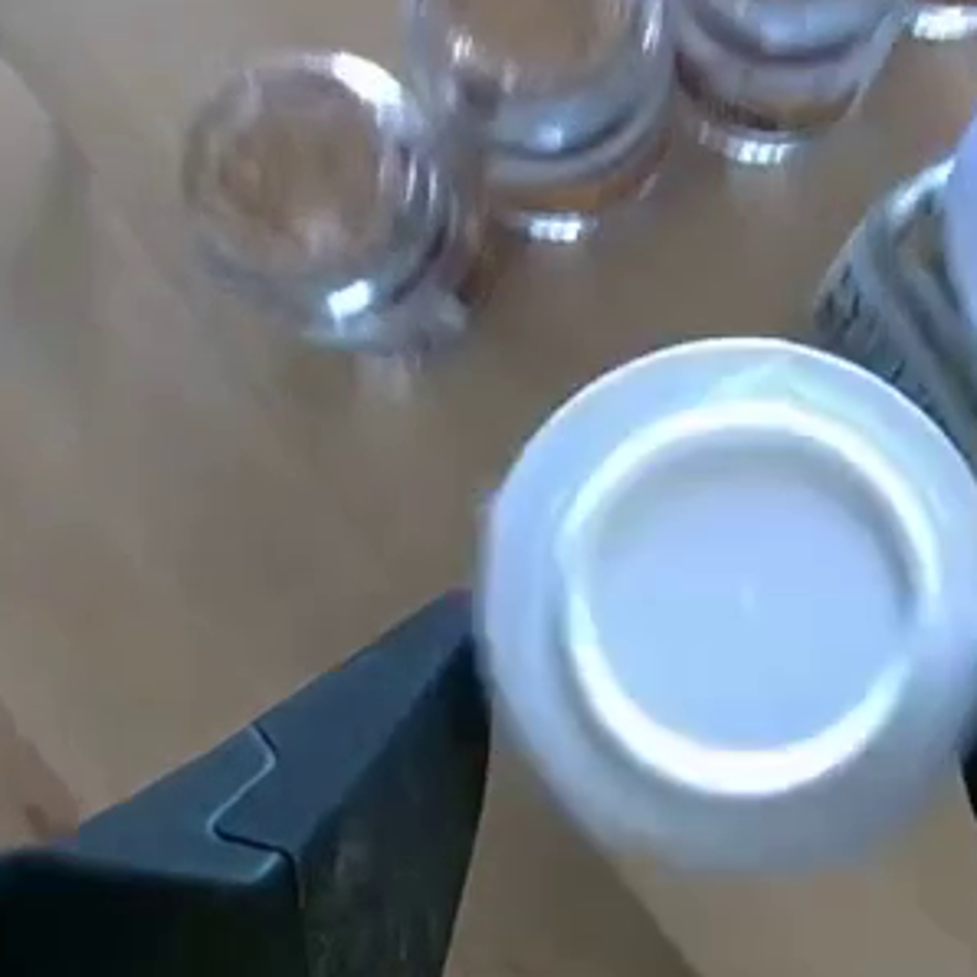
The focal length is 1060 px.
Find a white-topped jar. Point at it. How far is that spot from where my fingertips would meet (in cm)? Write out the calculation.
Where the fingertips would meet: at (720, 627), depth ≈ 10.9 cm
White-topped jar: at (745, 565), depth ≈ 8.4 cm
Ahead = object depth - fingertip depth = 8.4 - 10.9 = -2.5 cm
Right of the fingertips ≈ 0.0 cm
Down from the fingertips ≈ -0.9 cm
Distance = √(ahead² + right² + down²) = √((-2.5)² + 0.0² + (-0.9)²) = 2.7 cm
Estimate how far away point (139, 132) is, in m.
0.206
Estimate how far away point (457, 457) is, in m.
0.203
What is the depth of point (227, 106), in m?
0.152
